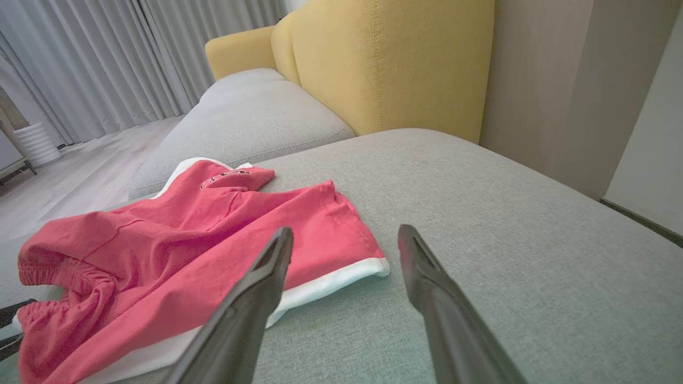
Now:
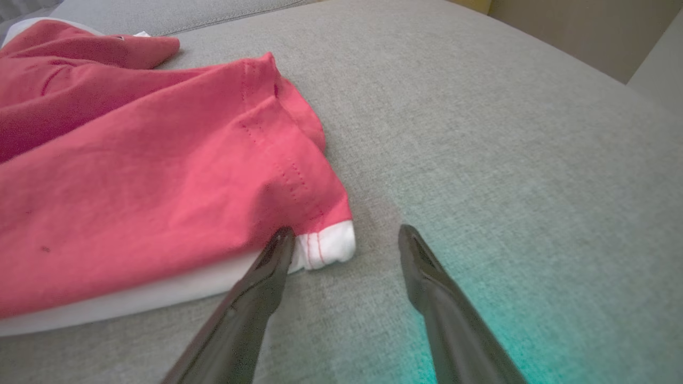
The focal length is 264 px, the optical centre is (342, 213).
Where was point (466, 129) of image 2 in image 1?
[438, 219]
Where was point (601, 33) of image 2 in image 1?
[570, 139]
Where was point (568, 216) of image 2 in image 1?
[492, 263]
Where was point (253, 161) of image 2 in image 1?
[328, 236]
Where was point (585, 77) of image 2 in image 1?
[521, 184]
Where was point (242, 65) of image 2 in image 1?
[318, 187]
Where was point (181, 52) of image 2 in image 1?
[275, 177]
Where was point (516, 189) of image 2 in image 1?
[464, 250]
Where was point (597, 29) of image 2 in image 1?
[565, 137]
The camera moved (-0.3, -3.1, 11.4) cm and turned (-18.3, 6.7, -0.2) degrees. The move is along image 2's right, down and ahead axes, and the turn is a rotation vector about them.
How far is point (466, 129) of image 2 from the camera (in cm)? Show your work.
Match in image 1: (438, 219)
Lens distortion: small
Corrected for the turn = (438, 219) rotated by (18.3, -6.7, 0.2) degrees = (408, 134)
Shift in x = 408 − 466 = -58 px
Pixels from centre = 408 − 342 = 66 px
Depth = (focal length × move right − pixels from centre × move ahead) ÷ shift = (264 × (-0.3) − 66 × 11.4) ÷ (-58) = (-79.2 − 752.4) ÷ (-58) = -831.6 ÷ (-58) = 14.3 cm
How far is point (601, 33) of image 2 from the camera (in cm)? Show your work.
Match in image 1: (570, 139)
Lens distortion: too large to triangulate
Estimated depth ≈ 40.1 cm
